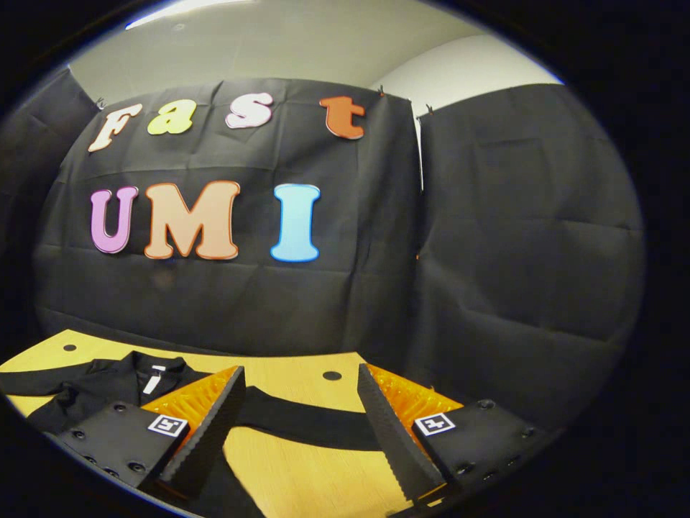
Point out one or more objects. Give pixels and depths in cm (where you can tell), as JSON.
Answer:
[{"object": "white tag", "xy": [152, 380], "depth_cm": 34.4}, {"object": "sleeve", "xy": [303, 424], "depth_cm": 33.4}, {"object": "table", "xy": [282, 467]}]

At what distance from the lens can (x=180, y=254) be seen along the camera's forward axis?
0.649 meters

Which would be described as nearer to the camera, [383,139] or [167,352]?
[167,352]

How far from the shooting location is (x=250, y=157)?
0.734 m

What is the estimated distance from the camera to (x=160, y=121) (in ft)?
2.031

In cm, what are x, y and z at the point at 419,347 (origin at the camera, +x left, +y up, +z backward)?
(-32.1, -39.5, -87.8)

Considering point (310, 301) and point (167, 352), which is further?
point (310, 301)

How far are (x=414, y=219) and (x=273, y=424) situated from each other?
90.3cm

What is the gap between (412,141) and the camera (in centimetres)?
95.9

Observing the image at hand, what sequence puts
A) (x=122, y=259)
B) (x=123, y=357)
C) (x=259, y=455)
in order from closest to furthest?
(x=259, y=455) < (x=123, y=357) < (x=122, y=259)

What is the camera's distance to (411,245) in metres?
0.919

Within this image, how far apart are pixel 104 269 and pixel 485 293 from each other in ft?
4.484

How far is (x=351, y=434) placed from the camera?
0.317 m

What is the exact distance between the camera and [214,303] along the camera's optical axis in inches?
26.69

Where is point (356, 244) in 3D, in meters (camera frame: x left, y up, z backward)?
(-0.043, 0.059, -0.824)

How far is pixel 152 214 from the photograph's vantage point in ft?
2.012

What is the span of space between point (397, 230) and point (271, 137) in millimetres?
623

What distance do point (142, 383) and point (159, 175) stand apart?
79.3cm
